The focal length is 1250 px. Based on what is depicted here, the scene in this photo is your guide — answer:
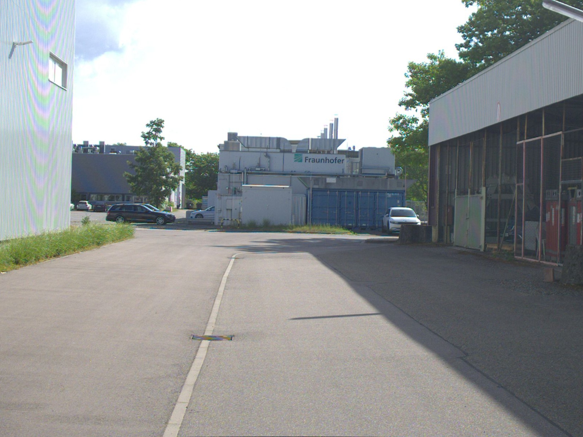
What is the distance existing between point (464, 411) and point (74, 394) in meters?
3.09

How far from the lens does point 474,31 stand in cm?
5438

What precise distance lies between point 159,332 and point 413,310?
4.47m

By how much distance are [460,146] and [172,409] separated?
136 feet

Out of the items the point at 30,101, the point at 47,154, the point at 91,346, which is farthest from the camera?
the point at 47,154

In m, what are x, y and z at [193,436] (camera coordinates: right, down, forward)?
(-0.67, 1.47, 8.46)

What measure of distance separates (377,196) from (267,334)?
6367 cm

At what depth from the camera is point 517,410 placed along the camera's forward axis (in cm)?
915

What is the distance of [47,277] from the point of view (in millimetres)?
23289

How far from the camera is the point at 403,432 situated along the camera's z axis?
27.8ft

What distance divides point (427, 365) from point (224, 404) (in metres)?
2.73

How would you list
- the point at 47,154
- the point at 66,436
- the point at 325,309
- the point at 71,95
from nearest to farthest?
the point at 66,436
the point at 325,309
the point at 47,154
the point at 71,95

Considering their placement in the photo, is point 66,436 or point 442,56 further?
point 442,56

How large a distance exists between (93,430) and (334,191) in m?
70.2

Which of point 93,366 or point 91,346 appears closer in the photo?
point 93,366

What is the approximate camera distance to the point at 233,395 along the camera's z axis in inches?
403

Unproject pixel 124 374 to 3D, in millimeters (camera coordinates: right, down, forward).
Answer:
(-1519, 1412, 11336)

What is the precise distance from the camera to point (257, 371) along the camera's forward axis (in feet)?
38.7

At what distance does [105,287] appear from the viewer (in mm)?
21405

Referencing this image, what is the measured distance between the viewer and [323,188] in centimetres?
7849

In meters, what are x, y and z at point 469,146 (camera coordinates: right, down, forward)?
(6.39, -2.58, 44.93)

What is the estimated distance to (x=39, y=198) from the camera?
4042cm

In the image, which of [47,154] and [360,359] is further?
[47,154]
